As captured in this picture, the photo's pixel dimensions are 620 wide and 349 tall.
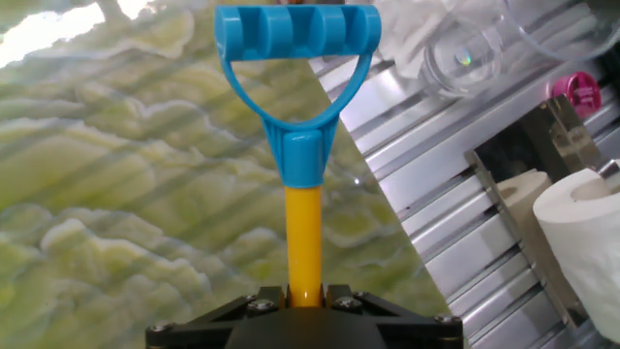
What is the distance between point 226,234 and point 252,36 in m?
0.239

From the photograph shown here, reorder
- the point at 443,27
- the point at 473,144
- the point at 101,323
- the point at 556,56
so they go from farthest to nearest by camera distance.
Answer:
the point at 473,144
the point at 443,27
the point at 101,323
the point at 556,56

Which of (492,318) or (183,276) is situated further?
(492,318)

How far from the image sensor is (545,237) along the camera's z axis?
35.0 cm

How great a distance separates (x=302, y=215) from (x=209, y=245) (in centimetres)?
21.7

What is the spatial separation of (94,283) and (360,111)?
24.4 cm

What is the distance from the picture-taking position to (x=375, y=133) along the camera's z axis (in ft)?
1.217

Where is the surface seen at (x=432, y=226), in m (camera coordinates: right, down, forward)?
(0.102, 0.048, 0.374)

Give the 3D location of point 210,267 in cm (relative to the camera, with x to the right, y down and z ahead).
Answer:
(-7.8, 7.4, 33.4)

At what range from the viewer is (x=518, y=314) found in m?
0.382

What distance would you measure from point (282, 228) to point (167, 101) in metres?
0.133

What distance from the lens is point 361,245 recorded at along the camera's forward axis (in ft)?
1.176

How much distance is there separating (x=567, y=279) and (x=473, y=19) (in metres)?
0.219

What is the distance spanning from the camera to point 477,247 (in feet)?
1.245

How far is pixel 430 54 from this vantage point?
1.220 feet

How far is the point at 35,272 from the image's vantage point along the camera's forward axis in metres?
0.311

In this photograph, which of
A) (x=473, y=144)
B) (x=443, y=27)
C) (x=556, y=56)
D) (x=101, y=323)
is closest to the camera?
(x=556, y=56)

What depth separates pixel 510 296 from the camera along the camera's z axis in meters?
0.382

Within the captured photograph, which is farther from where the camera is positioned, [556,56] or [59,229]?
[59,229]

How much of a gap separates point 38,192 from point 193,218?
0.109 m

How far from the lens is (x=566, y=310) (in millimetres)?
384

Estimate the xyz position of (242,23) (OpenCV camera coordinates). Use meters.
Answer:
(-0.019, -0.040, 0.119)

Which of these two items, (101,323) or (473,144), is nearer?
(101,323)
